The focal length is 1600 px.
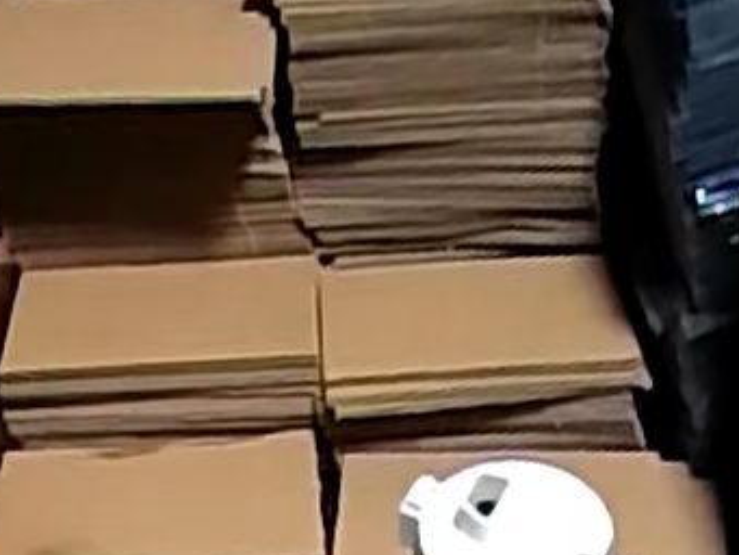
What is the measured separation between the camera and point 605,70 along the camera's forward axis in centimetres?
71.3

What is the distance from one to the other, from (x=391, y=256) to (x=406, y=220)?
0.79 inches

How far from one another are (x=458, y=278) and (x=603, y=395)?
107mm

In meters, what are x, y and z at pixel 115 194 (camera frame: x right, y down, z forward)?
(-0.125, -0.041, 0.795)

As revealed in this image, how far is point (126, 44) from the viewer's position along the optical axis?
77.6 cm

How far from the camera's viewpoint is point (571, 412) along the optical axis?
0.71m

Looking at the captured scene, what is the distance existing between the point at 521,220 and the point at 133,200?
0.629ft

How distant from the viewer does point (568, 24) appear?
0.71m

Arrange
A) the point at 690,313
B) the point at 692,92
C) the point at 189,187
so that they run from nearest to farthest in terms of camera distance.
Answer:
the point at 692,92 → the point at 690,313 → the point at 189,187

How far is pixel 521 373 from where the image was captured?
705mm

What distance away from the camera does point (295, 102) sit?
28.55 inches

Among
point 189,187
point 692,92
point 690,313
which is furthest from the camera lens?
point 189,187

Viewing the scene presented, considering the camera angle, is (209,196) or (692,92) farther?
(209,196)

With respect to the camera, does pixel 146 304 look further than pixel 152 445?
Yes

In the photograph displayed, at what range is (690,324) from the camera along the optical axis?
2.210ft

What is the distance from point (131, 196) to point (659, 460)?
287 mm

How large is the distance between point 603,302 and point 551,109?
0.10m

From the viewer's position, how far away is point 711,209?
63.2 centimetres

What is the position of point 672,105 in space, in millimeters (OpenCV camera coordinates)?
(115, -65, 605)

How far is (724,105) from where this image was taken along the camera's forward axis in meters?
0.60

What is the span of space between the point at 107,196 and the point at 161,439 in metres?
0.14

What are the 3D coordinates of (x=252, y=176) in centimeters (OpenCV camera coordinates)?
(-5.5, -4.8, 75.8)

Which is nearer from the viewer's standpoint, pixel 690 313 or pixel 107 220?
pixel 690 313
